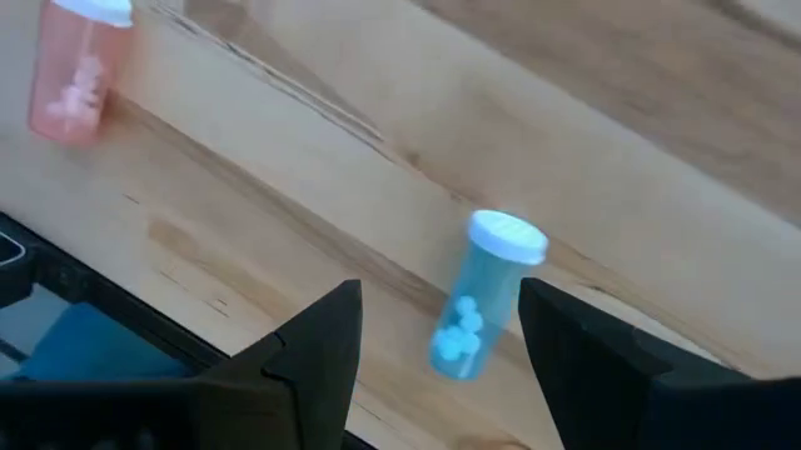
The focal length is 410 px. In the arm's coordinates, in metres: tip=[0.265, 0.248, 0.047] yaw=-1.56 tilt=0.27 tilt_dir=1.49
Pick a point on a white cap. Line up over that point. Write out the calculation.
White cap: pixel (505, 235)
Where the gripper would land: (467, 243)
Error right in the picture: about 0.013 m
Error up in the picture: about 0.005 m
Picture right, in the arm's axes = (cos(yaw), sin(yaw)) = (cos(-1.56), sin(-1.56)) = (0.011, -1.000)
Picture up, in the arm's axes = (-sin(yaw), cos(yaw)) = (1.000, 0.011)
Move = error right * picture right + error up * picture up = 0.013 * (0.011, -1.000) + 0.005 * (1.000, 0.011) = (0.005, -0.013) m
New position = tip + move = (0.265, 0.248) + (0.005, -0.013) = (0.270, 0.235) m
Length of the move = sqrt(0.005^2 + (-0.013)^2) = 0.014 m
Lined up to begin with (within 0.02 m)? 0.014 < 0.02, so yes
